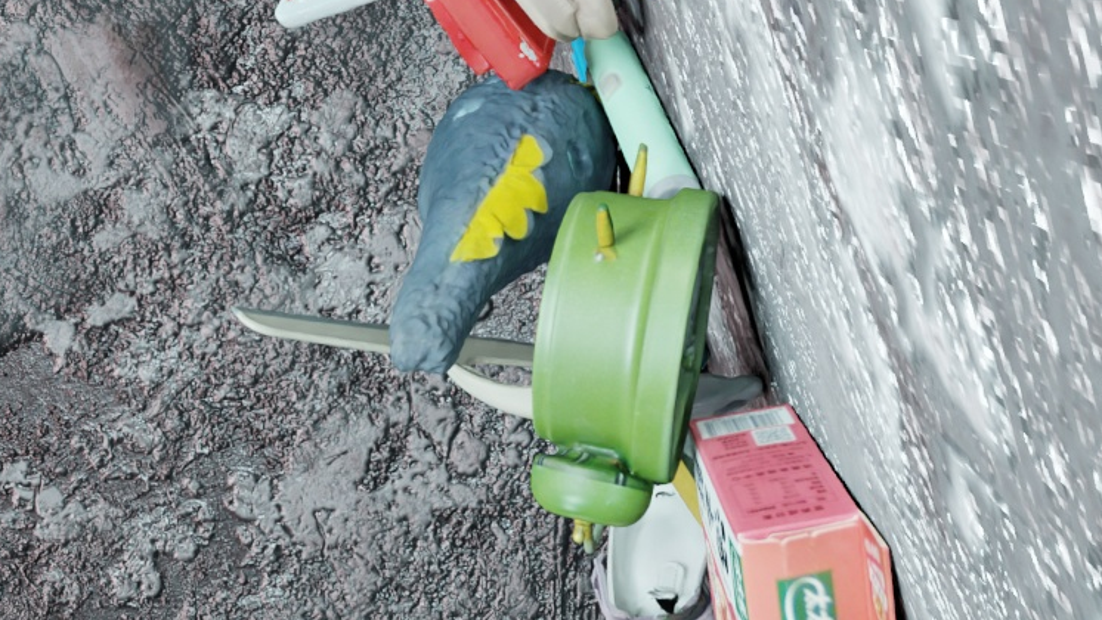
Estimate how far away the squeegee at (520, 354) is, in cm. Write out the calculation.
Edge pixels: (236, 318), (761, 398)
True size ~ 26.8 cm
Apparent size = sqrt((761 - 236)**2 + (398 - 318)**2) = 531 px
Focal length ~ 1360 px
Depth = focal length * true size / apparent size = 1360 * 26.8 / 531 = 68.6 cm
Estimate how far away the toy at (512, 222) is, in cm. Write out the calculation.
Edge pixels: (604, 115), (388, 353)
True size ~ 16.8 cm
Apparent size = sqrt((604 - 388)**2 + (353 - 115)**2) = 321 px
Depth = focal length * true size / apparent size = 1360 * 16.8 / 321 = 71.2 cm
